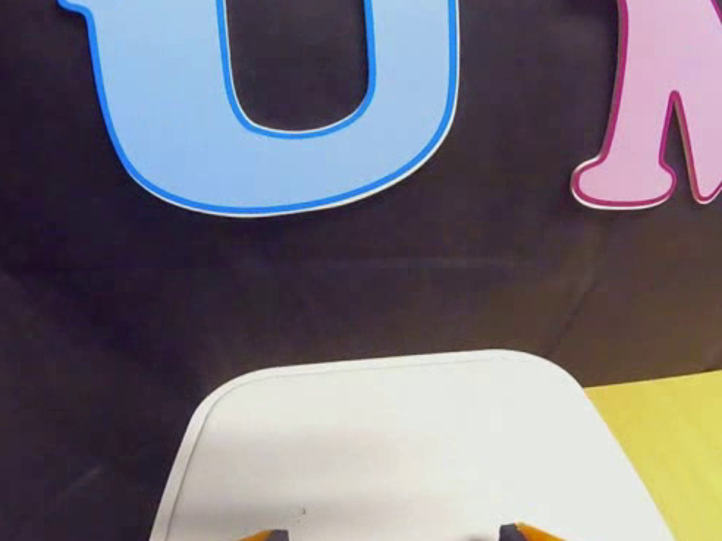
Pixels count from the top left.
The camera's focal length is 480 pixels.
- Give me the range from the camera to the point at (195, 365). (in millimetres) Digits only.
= 524
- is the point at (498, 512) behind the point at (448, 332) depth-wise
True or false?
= False.
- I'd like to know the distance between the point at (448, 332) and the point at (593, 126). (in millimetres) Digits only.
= 289
